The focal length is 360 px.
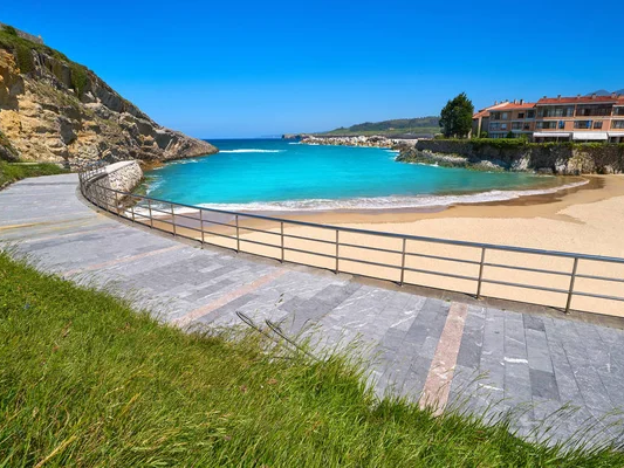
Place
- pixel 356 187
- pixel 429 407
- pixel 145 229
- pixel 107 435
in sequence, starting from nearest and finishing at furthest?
1. pixel 107 435
2. pixel 429 407
3. pixel 145 229
4. pixel 356 187

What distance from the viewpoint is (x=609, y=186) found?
36.1 metres

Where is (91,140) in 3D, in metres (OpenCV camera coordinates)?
(-24.30, -10.31, 41.18)

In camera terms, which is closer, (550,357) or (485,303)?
(550,357)

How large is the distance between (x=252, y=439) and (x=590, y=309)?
10773 millimetres

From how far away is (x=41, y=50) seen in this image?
41.8m

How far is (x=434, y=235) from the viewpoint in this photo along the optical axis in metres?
17.1

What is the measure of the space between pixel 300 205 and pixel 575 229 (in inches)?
676

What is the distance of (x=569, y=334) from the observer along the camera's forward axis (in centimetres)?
506

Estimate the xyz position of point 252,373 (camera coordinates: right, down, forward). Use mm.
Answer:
(-570, 1350, 3521)

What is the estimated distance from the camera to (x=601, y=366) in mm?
4278

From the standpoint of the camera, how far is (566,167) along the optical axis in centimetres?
4951

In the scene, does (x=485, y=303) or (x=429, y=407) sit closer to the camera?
(x=429, y=407)

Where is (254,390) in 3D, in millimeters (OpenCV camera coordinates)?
(-503, 1385, 3233)

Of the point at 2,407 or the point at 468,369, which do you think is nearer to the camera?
the point at 2,407

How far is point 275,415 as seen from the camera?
8.80ft

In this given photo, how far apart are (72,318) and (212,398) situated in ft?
8.31

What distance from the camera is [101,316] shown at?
464 centimetres

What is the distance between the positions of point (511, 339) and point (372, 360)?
2.04 m

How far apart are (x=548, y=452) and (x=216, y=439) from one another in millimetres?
2668

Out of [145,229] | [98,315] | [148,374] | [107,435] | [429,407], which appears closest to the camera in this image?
[107,435]

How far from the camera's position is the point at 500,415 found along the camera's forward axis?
3409 mm

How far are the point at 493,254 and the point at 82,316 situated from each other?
1424 cm
